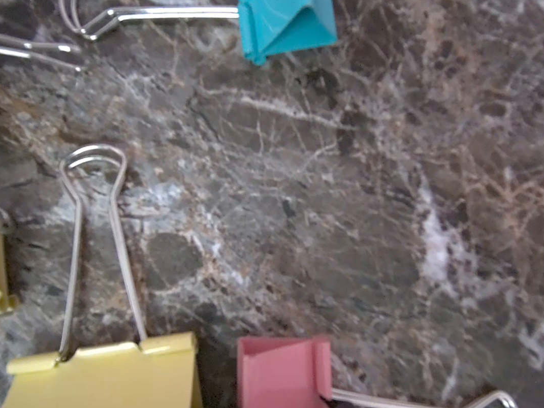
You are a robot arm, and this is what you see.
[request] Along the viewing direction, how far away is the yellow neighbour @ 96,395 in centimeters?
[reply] 8.7
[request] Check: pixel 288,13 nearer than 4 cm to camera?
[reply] No
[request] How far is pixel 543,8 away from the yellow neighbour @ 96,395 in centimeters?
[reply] 17.0
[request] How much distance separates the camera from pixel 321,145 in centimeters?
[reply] 10.6
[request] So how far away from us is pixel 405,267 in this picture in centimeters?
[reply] 10.0
